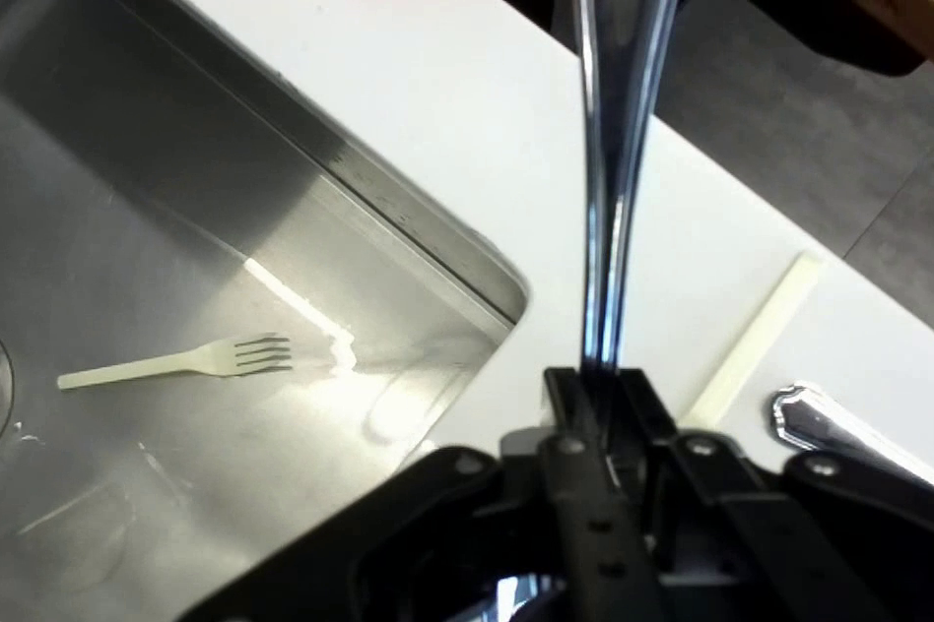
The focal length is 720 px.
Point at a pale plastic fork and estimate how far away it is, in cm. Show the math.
Position in the image: (238, 355)
Opposite edges: (58, 377), (290, 350)
Size in the image = sqrt((290 - 58)^2 + (377 - 350)^2) = 234 px
Physical size ≈ 15.1 cm
Distance = focal length * physical size / size in the image = 720 * 15.1 / 234 = 46.5 cm
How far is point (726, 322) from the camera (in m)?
0.29
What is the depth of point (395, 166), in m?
0.30
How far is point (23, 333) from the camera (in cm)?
47.2
